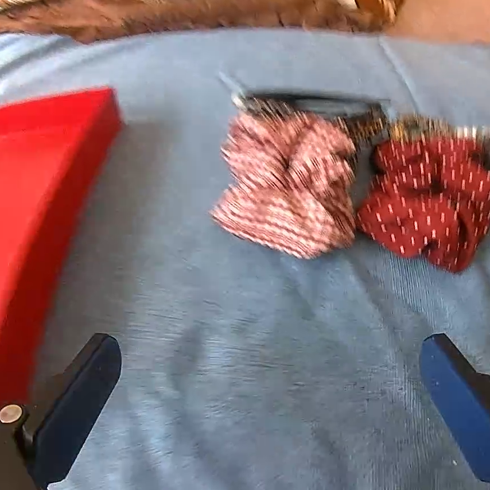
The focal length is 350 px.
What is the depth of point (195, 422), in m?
0.129
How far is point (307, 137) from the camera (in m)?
0.191
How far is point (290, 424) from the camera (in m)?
0.130
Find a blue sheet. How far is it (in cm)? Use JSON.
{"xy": [269, 443], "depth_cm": 12.4}
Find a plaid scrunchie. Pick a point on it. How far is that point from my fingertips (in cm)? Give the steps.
Where the fingertips would meet: at (271, 325), depth: about 13.1 cm
Plaid scrunchie: at (288, 199), depth: about 17.4 cm
Forward = object depth - fingertip depth = 17.4 - 13.1 = 4.3 cm
Right of the fingertips: about 0.9 cm
Down from the fingertips: about -5.2 cm
Straight-line distance = sqrt(forward^2 + right^2 + down^2) = sqrt(4.3^2 + 0.9^2 + (-5.2)^2) = 6.8 cm
